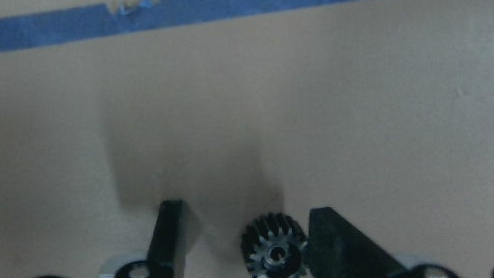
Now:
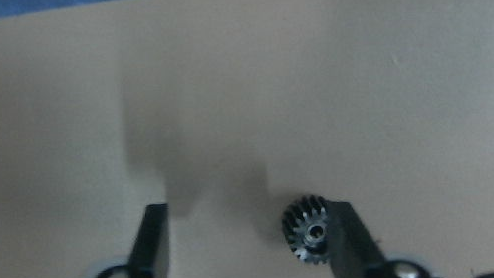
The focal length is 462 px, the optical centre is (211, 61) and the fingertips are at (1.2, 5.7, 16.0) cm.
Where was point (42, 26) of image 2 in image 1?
[84, 56]
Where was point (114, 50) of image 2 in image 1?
[160, 82]
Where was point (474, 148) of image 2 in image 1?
out of view
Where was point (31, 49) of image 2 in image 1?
[72, 80]
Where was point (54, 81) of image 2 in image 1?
[94, 114]
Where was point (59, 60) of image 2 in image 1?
[101, 92]
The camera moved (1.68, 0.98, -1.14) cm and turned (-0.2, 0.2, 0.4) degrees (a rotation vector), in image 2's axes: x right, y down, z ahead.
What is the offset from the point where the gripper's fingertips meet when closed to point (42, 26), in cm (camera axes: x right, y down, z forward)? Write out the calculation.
Same point in image 1: (84, 56)
Lens distortion: small
Corrected for the turn = (84, 56) rotated by (0.2, -0.2, -0.4) degrees = (82, 55)
Parallax in x = 82 - 42 = 40 px
Pixels from centre = 82 - 211 = -129 px
Depth = (focal length × move right - pixels from centre × move ahead) / parallax = (462 × 1.68 - (-129) × (-1.14)) / 40 = (776.16 - 147.06) / 40 = 629.1 / 40 = 15.7 cm
Right of the camera = (x - centre x) × depth / focal length = (42 - 211) × 15.7 / 462 = -5.7 cm
Down from the camera = (y - centre y) × depth / focal length = (26 - 61) × 15.7 / 462 = -1.2 cm
From the fingertips = (right, down, depth) - fingertips = (-5.7, -1.2, 15.7) - (1.2, 5.7, 16.0) = (-6.9, -6.9, -0.3) cm
Between the fingers? no
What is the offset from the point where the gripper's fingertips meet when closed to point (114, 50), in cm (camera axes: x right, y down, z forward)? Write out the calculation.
Same point in image 1: (160, 82)
Lens distortion: small
Corrected for the turn = (160, 82) rotated by (0.2, -0.2, -0.4) degrees = (159, 81)
Parallax in x = 159 - 114 = 45 px
Pixels from centre = 159 - 211 = -52 px
Depth = (focal length × move right - pixels from centre × move ahead) / parallax = (462 × 1.68 - (-52) × (-1.14)) / 45 = (776.16 - 59.28) / 45 = 716.88 / 45 = 15.9 cm
Right of the camera = (x - centre x) × depth / focal length = (114 - 211) × 15.9 / 462 = -3.3 cm
Down from the camera = (y - centre y) × depth / focal length = (50 - 61) × 15.9 / 462 = -0.4 cm
From the fingertips = (right, down, depth) - fingertips = (-3.3, -0.4, 15.9) - (1.2, 5.7, 16.0) = (-4.5, -6.1, -0.1) cm
Between the fingers? no
